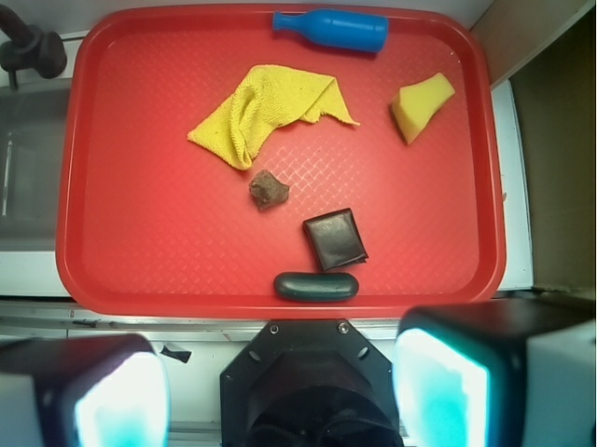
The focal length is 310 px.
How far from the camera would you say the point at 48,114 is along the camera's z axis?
0.939 ft

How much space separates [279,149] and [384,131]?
0.104m

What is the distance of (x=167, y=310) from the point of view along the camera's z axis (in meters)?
0.250

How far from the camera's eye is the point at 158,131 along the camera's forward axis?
0.928 feet

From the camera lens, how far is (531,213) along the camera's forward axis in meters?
0.295

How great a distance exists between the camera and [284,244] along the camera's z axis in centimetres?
27.2

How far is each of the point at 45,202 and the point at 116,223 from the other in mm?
80

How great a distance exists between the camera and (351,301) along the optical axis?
0.857 ft

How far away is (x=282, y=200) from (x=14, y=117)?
0.286 metres

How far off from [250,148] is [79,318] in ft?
0.709

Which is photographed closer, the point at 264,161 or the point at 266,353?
the point at 266,353

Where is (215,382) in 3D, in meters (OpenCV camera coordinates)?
(-0.059, 0.132, 0.259)

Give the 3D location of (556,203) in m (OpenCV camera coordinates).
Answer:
(0.254, -0.023, 0.266)

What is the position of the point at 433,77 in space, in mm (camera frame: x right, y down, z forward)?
(141, -142, 280)

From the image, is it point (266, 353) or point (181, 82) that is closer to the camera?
point (266, 353)

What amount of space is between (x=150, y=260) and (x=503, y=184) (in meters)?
0.351

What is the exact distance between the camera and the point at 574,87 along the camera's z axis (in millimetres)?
239

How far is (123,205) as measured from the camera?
27.4 cm

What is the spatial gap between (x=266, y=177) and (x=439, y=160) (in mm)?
172

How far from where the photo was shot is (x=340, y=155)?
0.287 meters
